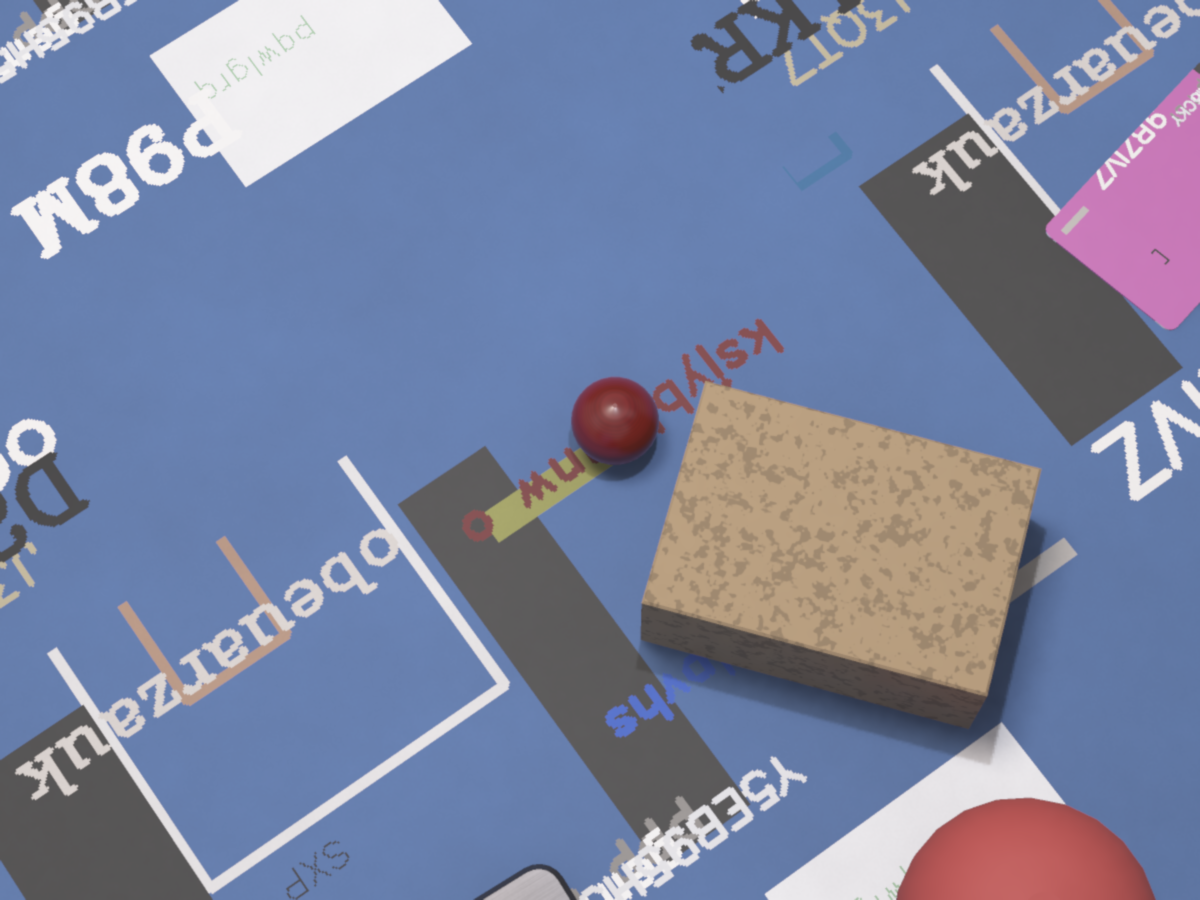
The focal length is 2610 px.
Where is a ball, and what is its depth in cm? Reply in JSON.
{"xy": [615, 420], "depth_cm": 80.8}
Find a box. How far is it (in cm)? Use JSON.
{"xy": [839, 555], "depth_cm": 77.6}
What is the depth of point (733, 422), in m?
0.79
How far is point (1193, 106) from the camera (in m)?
0.87
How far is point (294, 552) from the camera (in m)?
0.82
